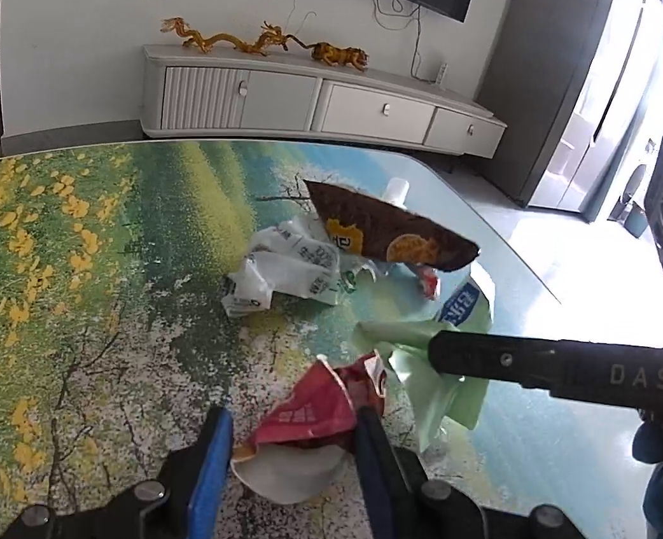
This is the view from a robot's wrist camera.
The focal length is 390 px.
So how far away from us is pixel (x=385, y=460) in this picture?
0.088 metres
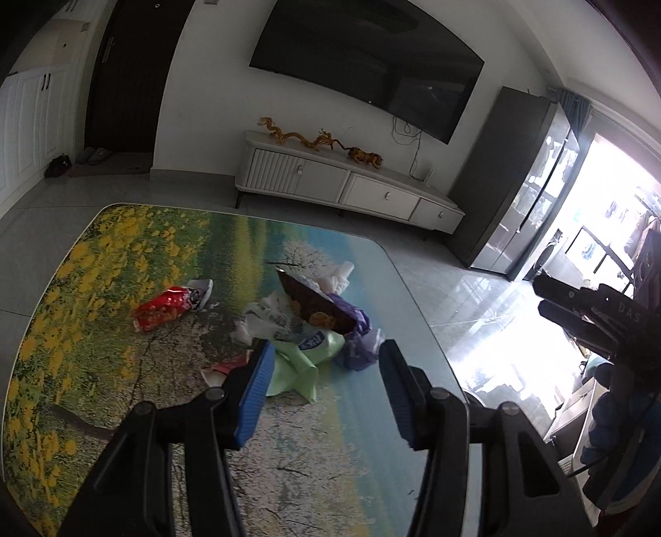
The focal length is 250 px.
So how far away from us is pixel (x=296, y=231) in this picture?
0.470 metres
